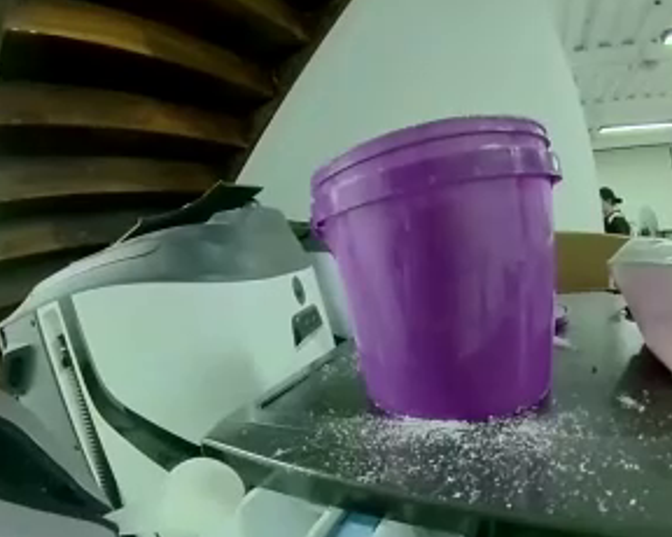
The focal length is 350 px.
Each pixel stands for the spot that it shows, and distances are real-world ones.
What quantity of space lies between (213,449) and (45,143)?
1.337 meters

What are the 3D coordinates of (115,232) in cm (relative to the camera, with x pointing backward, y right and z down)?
(-151.3, -102.4, -22.5)

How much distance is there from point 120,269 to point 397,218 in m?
0.442

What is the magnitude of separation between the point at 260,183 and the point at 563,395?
181.2cm

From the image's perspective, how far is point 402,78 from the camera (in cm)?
154.9

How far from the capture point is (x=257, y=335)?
511 millimetres

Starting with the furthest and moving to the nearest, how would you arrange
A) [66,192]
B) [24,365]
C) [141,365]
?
[66,192] > [24,365] > [141,365]

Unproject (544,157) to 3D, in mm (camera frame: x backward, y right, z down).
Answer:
(-197, 116, -66)

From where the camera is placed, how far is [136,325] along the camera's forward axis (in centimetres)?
45.2

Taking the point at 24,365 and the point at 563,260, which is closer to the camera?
the point at 24,365

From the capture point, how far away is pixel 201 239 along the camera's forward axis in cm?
51.8

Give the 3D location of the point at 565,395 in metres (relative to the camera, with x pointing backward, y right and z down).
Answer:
(-0.214, 0.157, 0.074)

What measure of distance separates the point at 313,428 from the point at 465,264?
14.0 cm

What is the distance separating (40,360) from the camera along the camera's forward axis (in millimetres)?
494

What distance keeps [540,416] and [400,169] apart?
162mm

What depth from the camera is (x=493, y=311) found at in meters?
0.199

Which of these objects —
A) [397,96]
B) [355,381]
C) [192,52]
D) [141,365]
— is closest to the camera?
[355,381]

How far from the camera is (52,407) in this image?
49.2 centimetres

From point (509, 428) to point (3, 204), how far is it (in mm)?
1486

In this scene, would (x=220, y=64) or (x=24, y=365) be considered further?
(x=220, y=64)

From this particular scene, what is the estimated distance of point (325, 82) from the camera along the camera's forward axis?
1.657 m

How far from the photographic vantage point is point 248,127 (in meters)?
1.804
